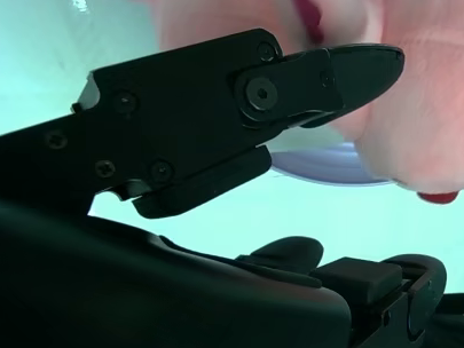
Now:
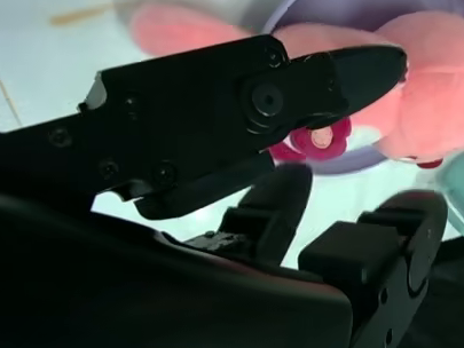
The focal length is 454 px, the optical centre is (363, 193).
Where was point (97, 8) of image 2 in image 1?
out of view
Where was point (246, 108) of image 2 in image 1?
on the gripper
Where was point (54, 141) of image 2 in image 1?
on the gripper
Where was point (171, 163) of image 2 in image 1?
on the gripper
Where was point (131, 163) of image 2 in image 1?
on the gripper
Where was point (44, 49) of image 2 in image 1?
out of view
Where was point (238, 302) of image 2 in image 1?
on the gripper
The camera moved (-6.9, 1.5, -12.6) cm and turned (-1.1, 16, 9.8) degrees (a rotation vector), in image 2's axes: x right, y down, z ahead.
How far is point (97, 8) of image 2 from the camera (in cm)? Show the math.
Same point in image 1: out of view, so can't triangulate
Depth by eye ≈ 24.4 cm
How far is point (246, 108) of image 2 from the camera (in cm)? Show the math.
Same point in image 1: it moves with the camera, so can't triangulate
Depth by eye ≈ 8.7 cm
